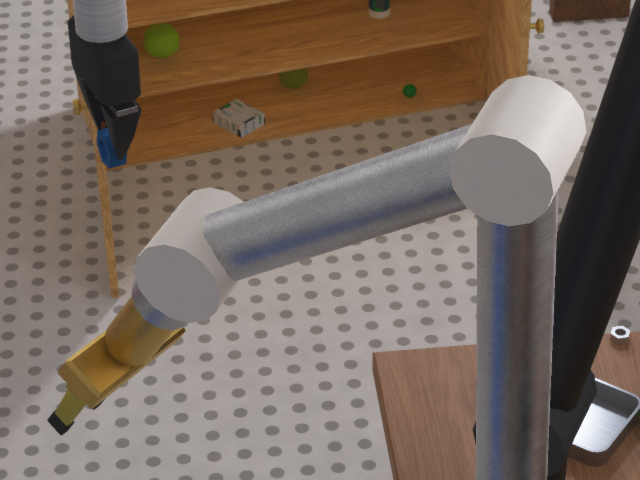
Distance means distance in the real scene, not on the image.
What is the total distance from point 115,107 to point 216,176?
1876mm

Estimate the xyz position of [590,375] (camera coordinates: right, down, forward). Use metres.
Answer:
(0.246, 0.123, 1.601)

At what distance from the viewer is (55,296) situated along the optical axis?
3146mm

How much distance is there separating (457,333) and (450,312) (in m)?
0.058

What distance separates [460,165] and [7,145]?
2.480 m

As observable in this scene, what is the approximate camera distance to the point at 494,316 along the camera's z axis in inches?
48.90

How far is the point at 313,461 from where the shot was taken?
2805 mm

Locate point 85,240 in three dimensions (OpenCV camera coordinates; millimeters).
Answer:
(-437, 1, 3276)

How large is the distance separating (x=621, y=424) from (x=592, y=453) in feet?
0.231

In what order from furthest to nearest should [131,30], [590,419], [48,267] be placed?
1. [131,30]
2. [48,267]
3. [590,419]

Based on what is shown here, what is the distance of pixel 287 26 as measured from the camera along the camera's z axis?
11.695 feet

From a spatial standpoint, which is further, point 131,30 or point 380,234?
point 131,30

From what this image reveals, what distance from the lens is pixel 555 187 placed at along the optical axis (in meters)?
1.148

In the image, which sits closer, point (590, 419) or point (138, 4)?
point (590, 419)

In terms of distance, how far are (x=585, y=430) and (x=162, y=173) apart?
177.2cm

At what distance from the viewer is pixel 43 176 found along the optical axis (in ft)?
11.295

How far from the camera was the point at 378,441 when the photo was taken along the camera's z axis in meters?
2.839

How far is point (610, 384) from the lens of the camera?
183.2cm

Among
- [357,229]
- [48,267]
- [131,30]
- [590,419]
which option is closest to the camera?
[357,229]

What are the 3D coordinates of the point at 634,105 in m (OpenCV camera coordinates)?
(0.238, -0.102, 1.329)

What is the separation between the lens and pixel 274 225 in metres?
1.261

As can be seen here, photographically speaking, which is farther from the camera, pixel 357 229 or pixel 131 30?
pixel 131 30

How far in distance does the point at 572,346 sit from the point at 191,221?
377 millimetres
